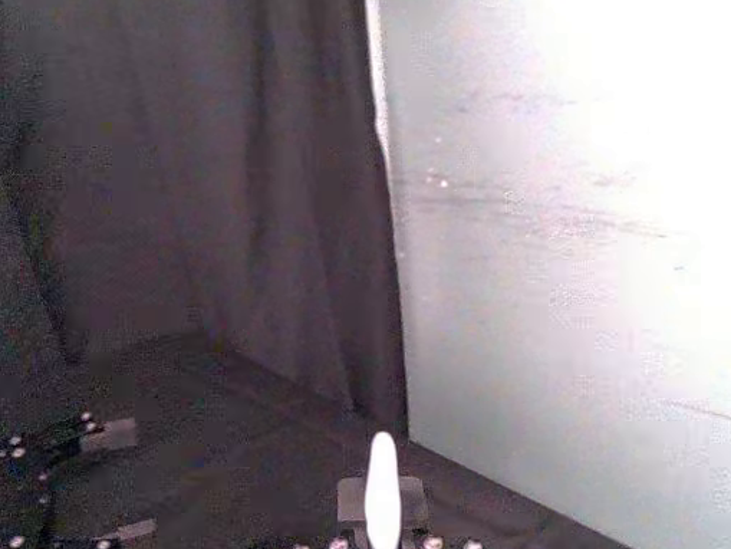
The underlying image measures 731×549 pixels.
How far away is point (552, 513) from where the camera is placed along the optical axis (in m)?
0.420

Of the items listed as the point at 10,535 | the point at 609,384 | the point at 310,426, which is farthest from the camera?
the point at 609,384

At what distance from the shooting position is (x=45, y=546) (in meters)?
0.284

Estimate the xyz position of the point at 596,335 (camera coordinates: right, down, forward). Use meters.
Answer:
(0.280, 0.074, 0.695)

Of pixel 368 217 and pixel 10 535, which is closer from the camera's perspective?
pixel 10 535

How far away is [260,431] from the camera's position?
22.08 inches

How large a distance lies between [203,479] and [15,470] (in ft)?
0.669

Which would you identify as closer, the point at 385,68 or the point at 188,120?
the point at 188,120

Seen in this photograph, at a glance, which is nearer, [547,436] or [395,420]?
[547,436]

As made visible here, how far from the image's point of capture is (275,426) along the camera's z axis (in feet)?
1.860

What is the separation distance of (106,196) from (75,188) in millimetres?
39

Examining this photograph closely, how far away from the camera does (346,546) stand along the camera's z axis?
0.420 feet

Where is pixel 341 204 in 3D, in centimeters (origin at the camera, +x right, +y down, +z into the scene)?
(-3.7, -10.3, 83.8)

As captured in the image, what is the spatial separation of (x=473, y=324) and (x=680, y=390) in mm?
275

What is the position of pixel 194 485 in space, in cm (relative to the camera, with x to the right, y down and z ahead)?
(-15.2, 18.7, 49.1)

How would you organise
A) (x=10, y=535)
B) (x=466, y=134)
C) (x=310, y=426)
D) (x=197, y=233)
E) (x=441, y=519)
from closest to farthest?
(x=10, y=535), (x=441, y=519), (x=310, y=426), (x=466, y=134), (x=197, y=233)

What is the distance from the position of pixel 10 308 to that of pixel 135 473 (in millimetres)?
317

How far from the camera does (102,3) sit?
65.9cm

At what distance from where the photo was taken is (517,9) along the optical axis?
2.141 feet

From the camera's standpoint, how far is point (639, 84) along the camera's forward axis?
0.587 metres

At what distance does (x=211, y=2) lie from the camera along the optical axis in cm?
71.2

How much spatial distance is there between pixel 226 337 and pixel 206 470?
36.5cm

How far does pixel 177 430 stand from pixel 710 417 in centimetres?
57.5
